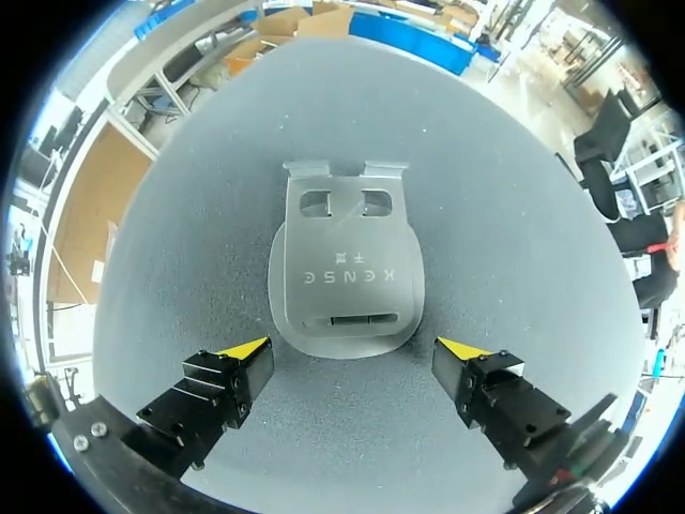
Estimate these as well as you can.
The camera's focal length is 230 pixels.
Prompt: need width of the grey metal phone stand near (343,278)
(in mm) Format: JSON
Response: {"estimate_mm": 86}

